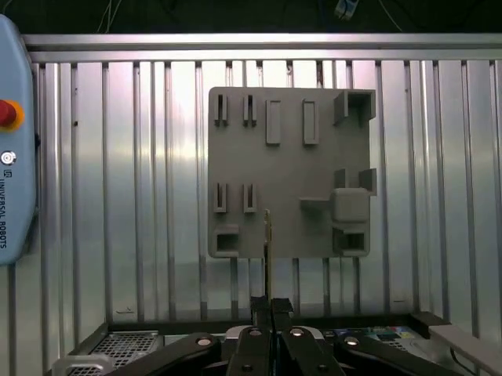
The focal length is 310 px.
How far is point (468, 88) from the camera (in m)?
0.417
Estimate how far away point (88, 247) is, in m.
0.390
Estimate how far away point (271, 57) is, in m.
0.407
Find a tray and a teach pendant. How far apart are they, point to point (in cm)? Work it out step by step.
Tray: pixel (290, 150), depth: about 39.6 cm
Teach pendant: pixel (16, 141), depth: about 35.7 cm
Offset in the image plane: about 32.3 cm
Depth offset = 39.6 - 35.7 = 3.9 cm
Total distance = sqrt(offset in the image plane^2 + depth offset^2) = sqrt(32.3^2 + 3.9^2) = 32.5 cm
